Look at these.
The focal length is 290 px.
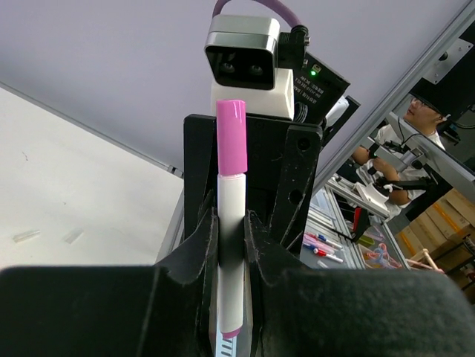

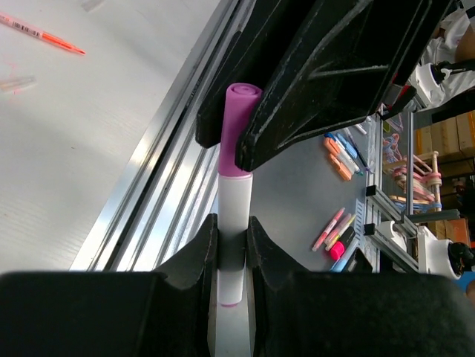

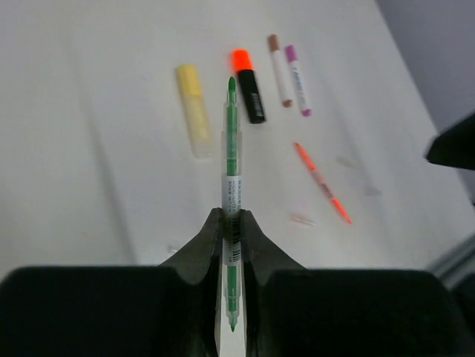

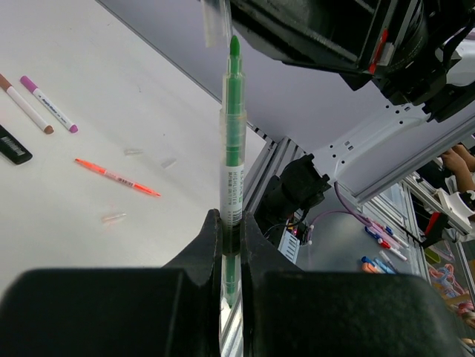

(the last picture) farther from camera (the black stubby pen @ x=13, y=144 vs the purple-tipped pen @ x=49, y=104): the purple-tipped pen
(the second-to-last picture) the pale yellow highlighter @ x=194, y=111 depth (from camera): 33.3 centimetres
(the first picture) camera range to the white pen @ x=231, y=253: 13.3 centimetres
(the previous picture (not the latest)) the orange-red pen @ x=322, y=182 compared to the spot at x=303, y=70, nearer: the orange-red pen @ x=322, y=182
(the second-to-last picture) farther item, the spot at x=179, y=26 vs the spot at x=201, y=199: the spot at x=179, y=26
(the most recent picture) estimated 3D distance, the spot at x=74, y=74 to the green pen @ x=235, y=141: 56.0 centimetres
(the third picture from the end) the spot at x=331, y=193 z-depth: 64.3 centimetres
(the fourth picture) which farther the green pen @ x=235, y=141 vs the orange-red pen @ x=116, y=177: the orange-red pen
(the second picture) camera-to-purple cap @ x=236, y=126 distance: 9.1 centimetres
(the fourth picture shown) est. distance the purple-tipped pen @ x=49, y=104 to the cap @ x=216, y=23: 47.2 centimetres
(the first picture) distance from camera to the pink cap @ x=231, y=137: 11.7 centimetres
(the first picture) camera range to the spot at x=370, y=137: 88.0 centimetres
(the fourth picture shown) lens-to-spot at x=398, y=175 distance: 79.6 centimetres
